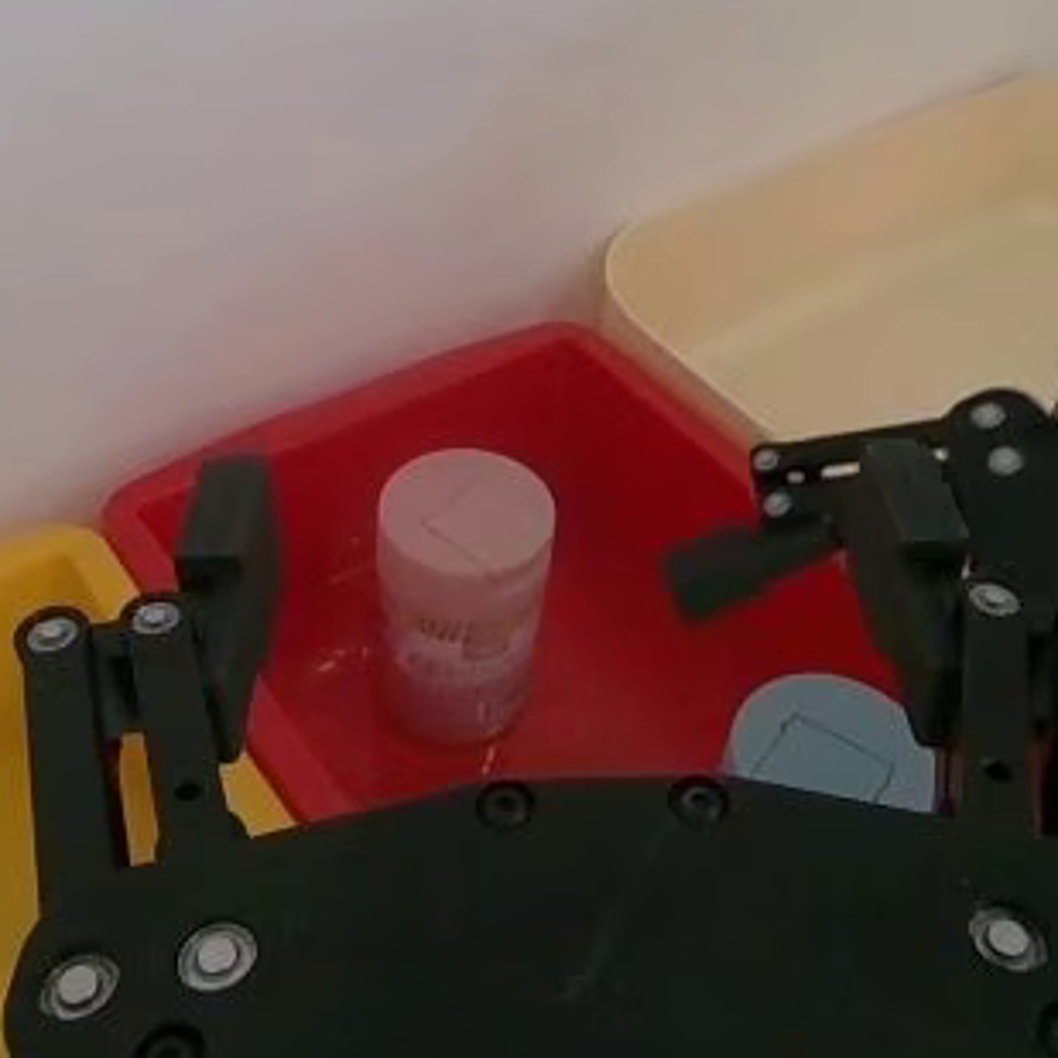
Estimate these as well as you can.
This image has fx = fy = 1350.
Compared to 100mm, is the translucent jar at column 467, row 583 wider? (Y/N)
N
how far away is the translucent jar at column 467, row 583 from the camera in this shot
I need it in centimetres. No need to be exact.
37cm
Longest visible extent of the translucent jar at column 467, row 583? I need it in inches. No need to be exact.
4in
